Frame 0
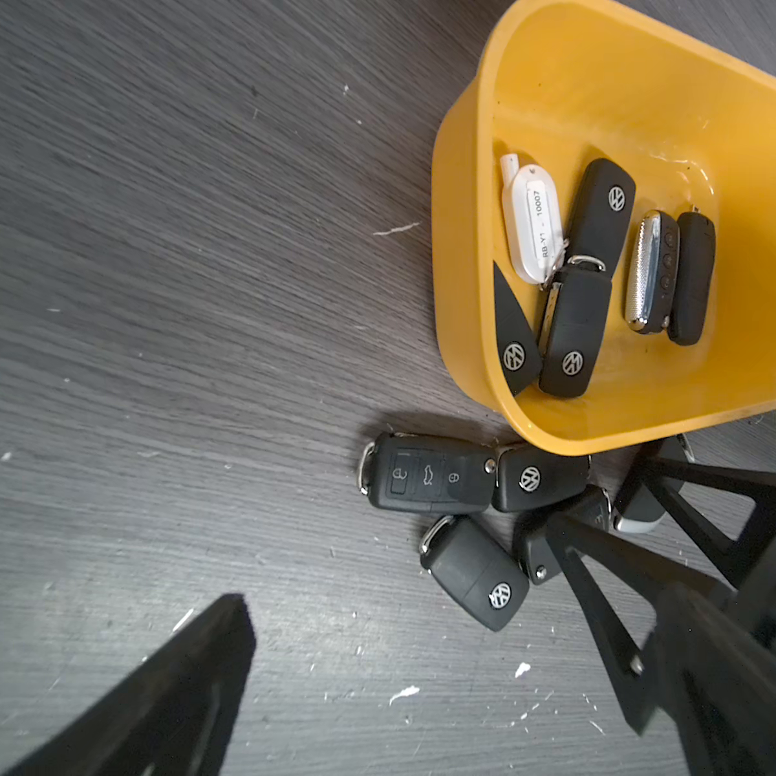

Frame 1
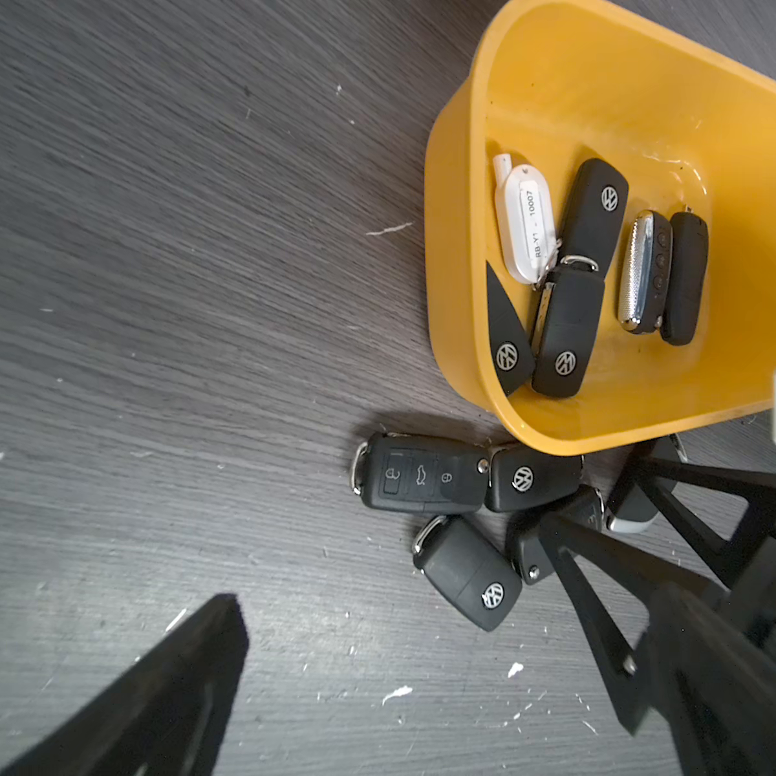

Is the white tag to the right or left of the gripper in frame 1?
right
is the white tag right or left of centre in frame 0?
right
